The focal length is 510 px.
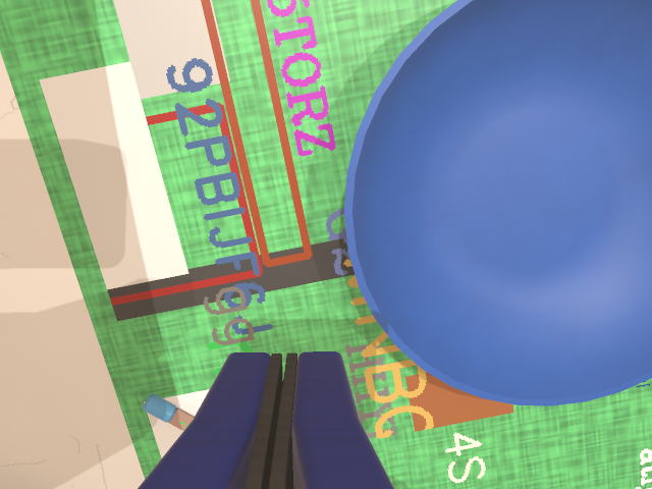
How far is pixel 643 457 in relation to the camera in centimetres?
26.1

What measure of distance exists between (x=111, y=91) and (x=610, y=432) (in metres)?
0.283

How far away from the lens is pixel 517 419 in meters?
0.252

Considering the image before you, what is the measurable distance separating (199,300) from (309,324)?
0.168ft

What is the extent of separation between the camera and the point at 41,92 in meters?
0.204

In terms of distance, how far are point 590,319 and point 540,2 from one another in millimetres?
134

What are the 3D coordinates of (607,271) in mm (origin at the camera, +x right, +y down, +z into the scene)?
(126, 12, 227)

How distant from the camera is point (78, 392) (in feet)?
0.783

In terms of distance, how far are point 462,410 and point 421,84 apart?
6.14 inches

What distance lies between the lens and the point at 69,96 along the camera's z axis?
0.205m

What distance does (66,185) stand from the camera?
0.214 meters

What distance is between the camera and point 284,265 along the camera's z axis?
227 millimetres

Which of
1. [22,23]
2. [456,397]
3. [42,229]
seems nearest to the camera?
[22,23]

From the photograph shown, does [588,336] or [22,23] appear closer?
[22,23]

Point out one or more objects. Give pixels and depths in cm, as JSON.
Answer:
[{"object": "bowl", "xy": [512, 199], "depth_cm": 21.9}]

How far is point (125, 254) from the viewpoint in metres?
0.222

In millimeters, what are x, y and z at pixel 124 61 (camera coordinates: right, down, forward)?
(-80, -73, 203)
